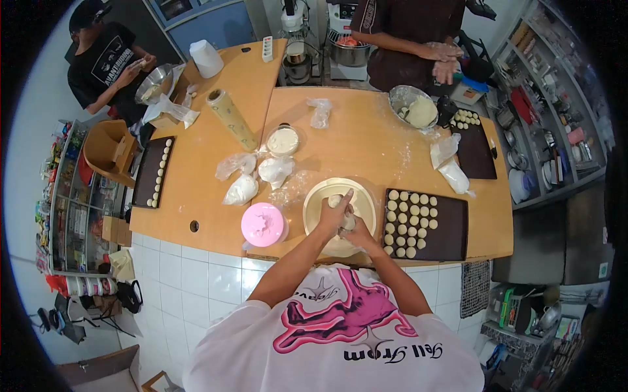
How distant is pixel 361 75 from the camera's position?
4.767 ft

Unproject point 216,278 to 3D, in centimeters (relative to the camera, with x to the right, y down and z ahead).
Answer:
(-75.4, 63.1, 133.6)

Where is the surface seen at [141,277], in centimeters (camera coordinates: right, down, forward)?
(-163.7, 76.5, 126.0)

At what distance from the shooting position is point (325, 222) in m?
0.46

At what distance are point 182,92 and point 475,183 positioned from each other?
1538 millimetres

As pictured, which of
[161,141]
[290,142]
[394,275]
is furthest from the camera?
[161,141]

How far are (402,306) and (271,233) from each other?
373mm

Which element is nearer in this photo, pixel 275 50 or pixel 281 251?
pixel 281 251

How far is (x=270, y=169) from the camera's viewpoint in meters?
0.62

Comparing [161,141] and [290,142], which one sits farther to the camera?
[161,141]

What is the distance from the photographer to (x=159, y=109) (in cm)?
66.2

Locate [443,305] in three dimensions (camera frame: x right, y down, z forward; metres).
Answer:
(1.011, 0.848, 1.161)

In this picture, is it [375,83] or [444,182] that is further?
[375,83]

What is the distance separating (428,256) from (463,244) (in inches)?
7.16

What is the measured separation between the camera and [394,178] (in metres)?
0.69

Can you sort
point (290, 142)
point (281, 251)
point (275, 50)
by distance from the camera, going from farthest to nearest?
1. point (275, 50)
2. point (290, 142)
3. point (281, 251)

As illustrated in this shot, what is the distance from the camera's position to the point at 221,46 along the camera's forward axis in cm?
133.5

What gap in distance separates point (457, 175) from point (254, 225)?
0.72m

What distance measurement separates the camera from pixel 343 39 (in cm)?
116.1

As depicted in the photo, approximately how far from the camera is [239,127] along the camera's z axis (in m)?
0.58

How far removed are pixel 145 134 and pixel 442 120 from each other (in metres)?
1.50

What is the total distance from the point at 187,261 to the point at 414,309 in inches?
64.29

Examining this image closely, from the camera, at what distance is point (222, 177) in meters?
0.70
